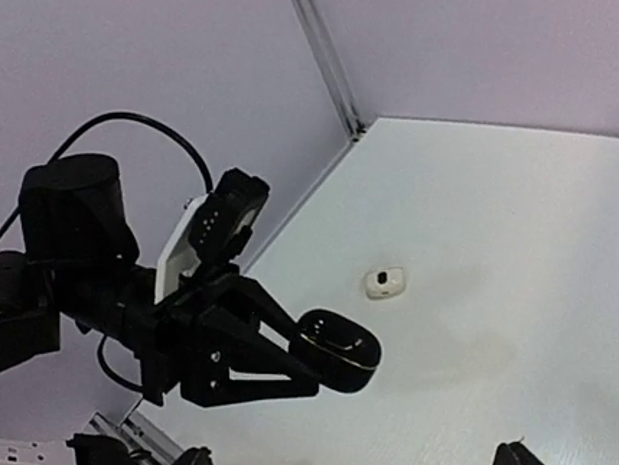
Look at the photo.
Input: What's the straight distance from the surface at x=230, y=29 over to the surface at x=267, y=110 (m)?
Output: Close to 0.160m.
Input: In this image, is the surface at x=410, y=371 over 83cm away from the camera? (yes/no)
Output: No.
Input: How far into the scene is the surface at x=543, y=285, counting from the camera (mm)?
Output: The camera is 541mm from the surface at x=543, y=285.
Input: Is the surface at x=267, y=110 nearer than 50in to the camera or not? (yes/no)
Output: Yes.
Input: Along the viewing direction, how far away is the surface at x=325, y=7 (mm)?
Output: Its depth is about 828mm.
